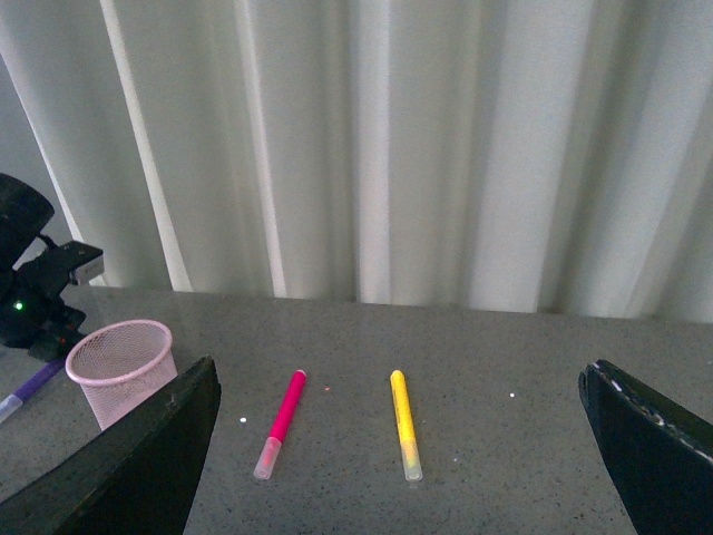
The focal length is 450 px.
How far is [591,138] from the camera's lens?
0.540 metres

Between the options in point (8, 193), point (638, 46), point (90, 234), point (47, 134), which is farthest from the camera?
point (90, 234)

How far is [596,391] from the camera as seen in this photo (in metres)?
0.093

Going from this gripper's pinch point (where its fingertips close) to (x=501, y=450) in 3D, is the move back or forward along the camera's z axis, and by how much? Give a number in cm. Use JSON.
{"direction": "forward", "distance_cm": 32.1}

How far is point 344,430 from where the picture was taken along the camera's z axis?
0.447 metres

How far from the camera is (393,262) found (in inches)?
24.38

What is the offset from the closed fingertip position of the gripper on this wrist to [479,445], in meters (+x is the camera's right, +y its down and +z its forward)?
(0.111, 0.145, 0.328)

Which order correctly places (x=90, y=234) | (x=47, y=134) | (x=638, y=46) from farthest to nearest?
(x=90, y=234), (x=47, y=134), (x=638, y=46)

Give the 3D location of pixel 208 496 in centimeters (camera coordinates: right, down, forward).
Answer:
(-13.0, 19.6, 38.6)

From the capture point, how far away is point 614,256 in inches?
23.29

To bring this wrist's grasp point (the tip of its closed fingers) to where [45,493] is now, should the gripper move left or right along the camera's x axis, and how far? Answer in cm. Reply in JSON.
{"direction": "left", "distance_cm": 5.2}

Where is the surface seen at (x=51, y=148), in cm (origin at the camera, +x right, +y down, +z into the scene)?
(-41.3, -16.8, 59.4)

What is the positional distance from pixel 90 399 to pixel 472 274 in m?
0.489

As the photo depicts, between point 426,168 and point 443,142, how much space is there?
0.039 meters

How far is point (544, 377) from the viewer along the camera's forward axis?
0.513 m

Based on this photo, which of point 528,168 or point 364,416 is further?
point 528,168

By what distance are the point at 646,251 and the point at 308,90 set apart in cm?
47.7

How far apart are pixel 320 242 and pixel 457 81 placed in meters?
0.280

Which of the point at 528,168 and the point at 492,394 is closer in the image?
the point at 492,394

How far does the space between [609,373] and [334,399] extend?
42.1cm

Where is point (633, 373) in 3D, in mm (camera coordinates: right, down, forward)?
(325, 119, 516)

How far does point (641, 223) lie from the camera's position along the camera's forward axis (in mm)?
554

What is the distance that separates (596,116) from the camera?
1.726 feet

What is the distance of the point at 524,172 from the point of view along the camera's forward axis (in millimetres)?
541

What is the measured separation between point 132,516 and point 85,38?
65.1 centimetres

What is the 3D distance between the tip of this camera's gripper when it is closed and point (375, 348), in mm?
474
